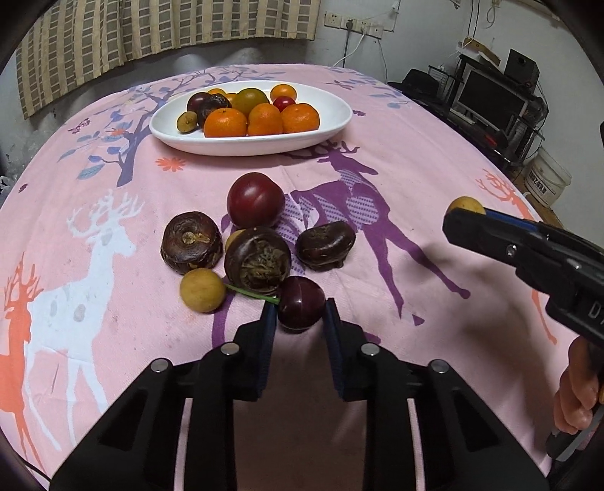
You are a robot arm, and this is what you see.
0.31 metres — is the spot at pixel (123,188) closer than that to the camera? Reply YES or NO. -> YES
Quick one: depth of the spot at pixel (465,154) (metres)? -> 0.287 metres
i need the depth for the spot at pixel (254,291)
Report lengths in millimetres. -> 117 millimetres
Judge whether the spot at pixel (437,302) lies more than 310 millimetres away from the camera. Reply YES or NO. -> NO
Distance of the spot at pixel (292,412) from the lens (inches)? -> 3.7 inches
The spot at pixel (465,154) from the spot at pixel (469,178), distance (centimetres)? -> 8.6 centimetres
